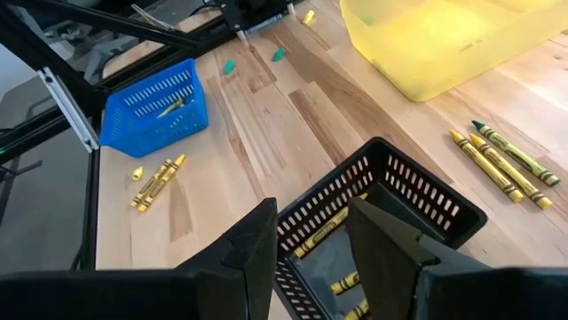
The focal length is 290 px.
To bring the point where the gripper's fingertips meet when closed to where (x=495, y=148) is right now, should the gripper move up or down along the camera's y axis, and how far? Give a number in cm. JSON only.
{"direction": "up", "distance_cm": 2.9}

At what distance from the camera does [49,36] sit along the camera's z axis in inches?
83.88

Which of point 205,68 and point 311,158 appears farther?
point 205,68

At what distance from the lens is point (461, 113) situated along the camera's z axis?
319 mm

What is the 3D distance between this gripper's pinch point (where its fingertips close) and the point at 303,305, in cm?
15.3

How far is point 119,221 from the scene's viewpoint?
0.379 meters

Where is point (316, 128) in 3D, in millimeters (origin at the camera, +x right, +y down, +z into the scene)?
(34, -40, 369)

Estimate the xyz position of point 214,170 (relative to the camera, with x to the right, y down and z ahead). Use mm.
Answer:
(-100, 14, 380)

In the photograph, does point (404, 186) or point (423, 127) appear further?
point (423, 127)

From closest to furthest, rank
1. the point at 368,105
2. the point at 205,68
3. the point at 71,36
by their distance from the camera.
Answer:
1. the point at 368,105
2. the point at 205,68
3. the point at 71,36

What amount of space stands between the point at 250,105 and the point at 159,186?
17.1 centimetres

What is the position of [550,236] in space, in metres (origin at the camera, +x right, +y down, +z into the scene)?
(0.211, 0.062, 0.232)

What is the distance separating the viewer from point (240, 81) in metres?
0.472

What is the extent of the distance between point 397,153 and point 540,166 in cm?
13.3

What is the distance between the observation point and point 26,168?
2040 millimetres

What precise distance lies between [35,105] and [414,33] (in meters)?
3.073

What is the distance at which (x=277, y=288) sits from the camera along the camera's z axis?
219 millimetres

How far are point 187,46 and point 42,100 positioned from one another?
2.695 m

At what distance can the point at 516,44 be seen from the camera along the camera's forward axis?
0.321 metres

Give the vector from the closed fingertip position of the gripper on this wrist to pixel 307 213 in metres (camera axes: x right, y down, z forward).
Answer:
(0.005, 0.030, 0.151)

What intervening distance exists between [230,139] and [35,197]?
83.00 inches

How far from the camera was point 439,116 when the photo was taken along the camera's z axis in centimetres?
32.4

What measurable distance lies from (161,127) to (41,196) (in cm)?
200.1

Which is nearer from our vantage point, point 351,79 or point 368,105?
point 368,105

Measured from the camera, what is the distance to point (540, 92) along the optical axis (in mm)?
304

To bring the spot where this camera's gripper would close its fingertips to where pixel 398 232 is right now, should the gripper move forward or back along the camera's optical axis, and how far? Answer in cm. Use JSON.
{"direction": "back", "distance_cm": 3.4}

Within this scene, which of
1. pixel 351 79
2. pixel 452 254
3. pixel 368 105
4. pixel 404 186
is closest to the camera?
pixel 452 254
